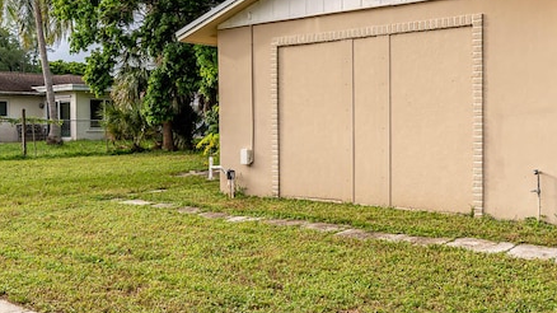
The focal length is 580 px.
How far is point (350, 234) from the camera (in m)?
6.22
